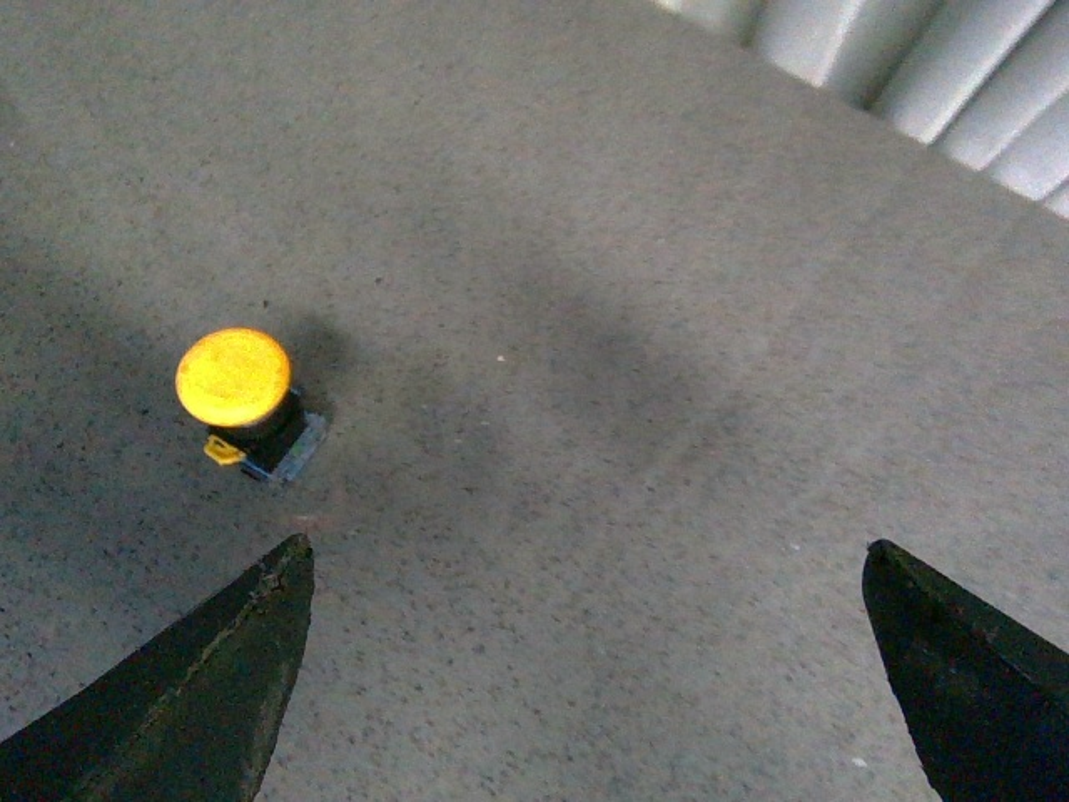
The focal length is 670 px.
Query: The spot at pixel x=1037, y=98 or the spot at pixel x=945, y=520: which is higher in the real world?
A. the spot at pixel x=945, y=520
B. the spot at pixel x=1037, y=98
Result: B.
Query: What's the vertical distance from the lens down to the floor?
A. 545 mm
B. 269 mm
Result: B.
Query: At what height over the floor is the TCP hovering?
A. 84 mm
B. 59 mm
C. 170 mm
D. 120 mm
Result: C.
